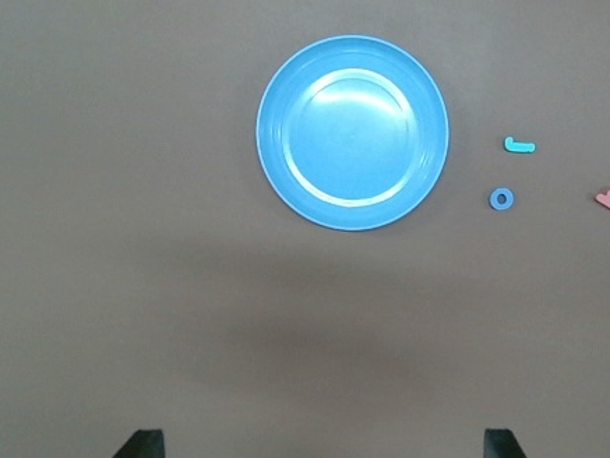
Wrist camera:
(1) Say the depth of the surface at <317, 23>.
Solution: around 22.1 in
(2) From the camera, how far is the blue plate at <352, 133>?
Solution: around 22.5 in
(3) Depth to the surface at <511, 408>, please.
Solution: around 24.0 in
